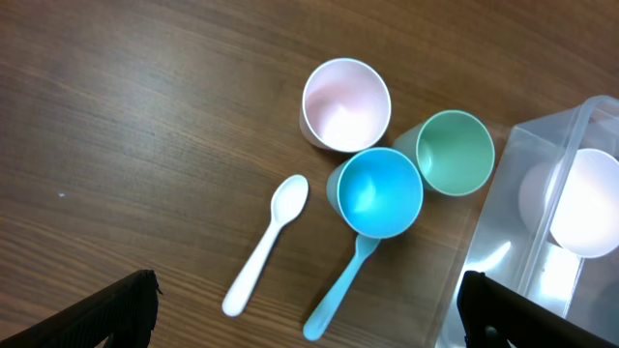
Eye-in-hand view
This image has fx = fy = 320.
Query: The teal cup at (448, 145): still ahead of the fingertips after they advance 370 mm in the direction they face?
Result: No.
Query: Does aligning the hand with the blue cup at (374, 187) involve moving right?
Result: Yes.
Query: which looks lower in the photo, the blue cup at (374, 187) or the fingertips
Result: The fingertips.
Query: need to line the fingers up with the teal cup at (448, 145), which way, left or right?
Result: Right.
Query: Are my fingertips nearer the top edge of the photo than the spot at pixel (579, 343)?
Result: Yes.
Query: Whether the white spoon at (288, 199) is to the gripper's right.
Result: No.
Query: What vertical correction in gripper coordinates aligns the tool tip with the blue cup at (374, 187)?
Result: 88 mm down.
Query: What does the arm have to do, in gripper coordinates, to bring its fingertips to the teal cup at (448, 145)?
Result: 147 mm right, 46 mm down, 243 mm forward.
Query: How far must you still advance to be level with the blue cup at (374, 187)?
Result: Approximately 226 mm.
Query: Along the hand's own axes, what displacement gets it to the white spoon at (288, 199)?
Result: 22 mm left, 95 mm down, 211 mm forward.
